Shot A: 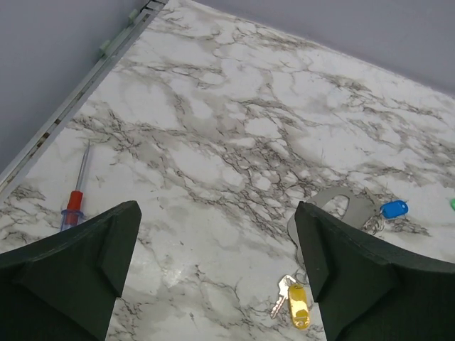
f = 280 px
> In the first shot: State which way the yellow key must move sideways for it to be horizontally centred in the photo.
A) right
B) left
B) left
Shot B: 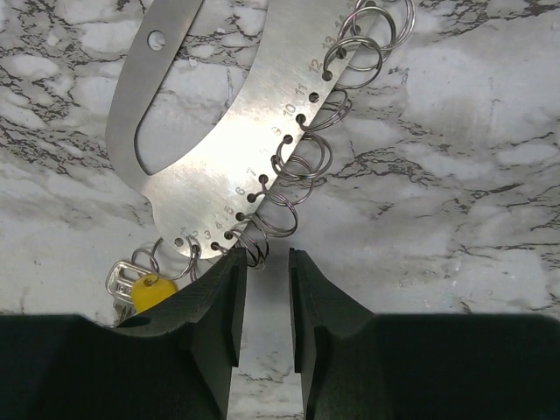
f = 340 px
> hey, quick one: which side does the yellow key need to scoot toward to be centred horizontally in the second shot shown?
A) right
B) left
A) right
